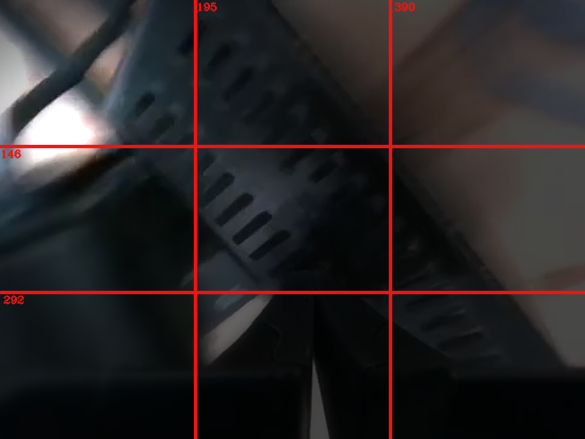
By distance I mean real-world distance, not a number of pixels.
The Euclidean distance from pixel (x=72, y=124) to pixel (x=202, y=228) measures 13 centimeters.
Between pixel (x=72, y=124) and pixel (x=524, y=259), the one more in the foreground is pixel (x=524, y=259).
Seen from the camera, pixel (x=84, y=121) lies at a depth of 22 centimeters.
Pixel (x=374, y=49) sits 17 centimeters from the camera.
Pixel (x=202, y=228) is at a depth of 16 centimeters.
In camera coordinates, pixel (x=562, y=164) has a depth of 17 centimeters.
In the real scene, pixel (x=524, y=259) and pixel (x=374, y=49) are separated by 12 centimeters, point to point.
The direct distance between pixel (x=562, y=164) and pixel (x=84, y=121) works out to 24 centimeters.
